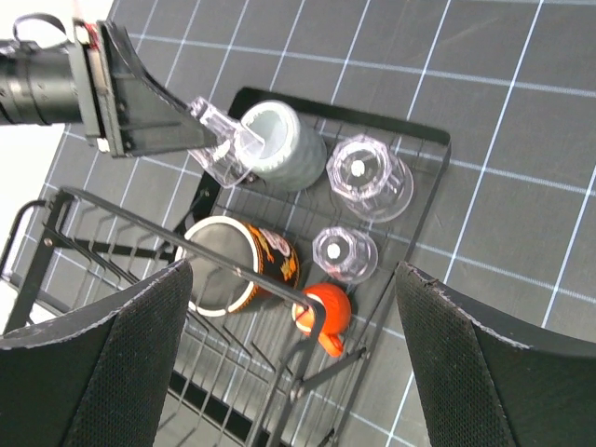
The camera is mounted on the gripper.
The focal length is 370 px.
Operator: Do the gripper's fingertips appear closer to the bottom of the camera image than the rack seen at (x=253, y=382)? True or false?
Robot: false
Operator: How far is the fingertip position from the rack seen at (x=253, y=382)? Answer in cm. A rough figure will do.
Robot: 39
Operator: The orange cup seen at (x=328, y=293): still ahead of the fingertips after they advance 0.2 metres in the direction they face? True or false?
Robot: false
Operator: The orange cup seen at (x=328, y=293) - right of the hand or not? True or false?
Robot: true
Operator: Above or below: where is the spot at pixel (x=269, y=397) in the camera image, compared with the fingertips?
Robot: below
